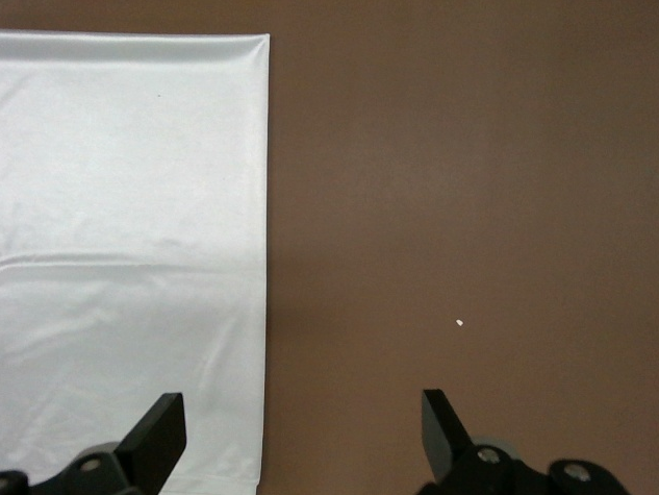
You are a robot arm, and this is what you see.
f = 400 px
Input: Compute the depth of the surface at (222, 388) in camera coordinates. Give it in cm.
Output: 61.6 centimetres
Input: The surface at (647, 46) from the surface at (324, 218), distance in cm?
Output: 51.8 centimetres
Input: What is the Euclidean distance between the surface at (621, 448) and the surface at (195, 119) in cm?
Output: 81.8 centimetres
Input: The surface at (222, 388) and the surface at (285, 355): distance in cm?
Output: 11.1 centimetres
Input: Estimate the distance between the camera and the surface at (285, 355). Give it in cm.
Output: 61.2 centimetres
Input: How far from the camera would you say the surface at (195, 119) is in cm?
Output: 58.1 centimetres
